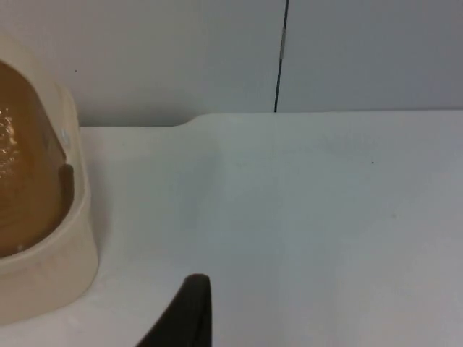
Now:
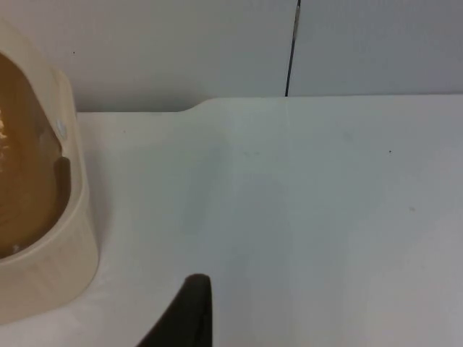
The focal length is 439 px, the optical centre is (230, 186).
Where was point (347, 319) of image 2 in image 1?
[333, 318]
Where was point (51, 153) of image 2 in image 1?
[55, 160]
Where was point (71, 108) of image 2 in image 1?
[74, 118]
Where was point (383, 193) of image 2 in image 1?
[366, 201]
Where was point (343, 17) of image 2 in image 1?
[327, 38]
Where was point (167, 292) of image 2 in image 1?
[163, 294]
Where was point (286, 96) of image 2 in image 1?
[275, 112]
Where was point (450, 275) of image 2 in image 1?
[430, 277]
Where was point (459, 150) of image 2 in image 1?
[438, 161]
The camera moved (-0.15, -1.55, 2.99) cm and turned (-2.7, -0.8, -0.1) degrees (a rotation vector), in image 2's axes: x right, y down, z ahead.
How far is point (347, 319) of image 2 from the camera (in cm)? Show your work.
Same point in image 1: (333, 318)
Lens distortion: small
Corrected for the turn = (333, 318) rotated by (2.7, 0.8, 0.1) degrees = (338, 296)
Disparity in y = 296 − 319 = -23 px
Pixels from centre = 296 − 186 = 110 px
Depth = (focal length × move down − pixels from centre × move ahead) / disparity = (439 × (-1.55) − 110 × 2.99) / (-23) = (-680.45 − 328.9) / (-23) = -1009.35 / (-23) = 43.9 cm
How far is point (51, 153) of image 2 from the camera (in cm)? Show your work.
Same point in image 1: (55, 160)
Lens distortion: small
Corrected for the turn = (55, 160) rotated by (2.7, 0.8, 0.1) degrees = (61, 139)
Disparity in y = 139 − 153 = -14 px
Pixels from centre = 139 − 186 = -47 px
Depth = (focal length × move down − pixels from centre × move ahead) / disparity = (439 × (-1.55) − (-47) × 2.99) / (-14) = (-680.45 − (-140.53)) / (-14) = -539.92 / (-14) = 38.6 cm
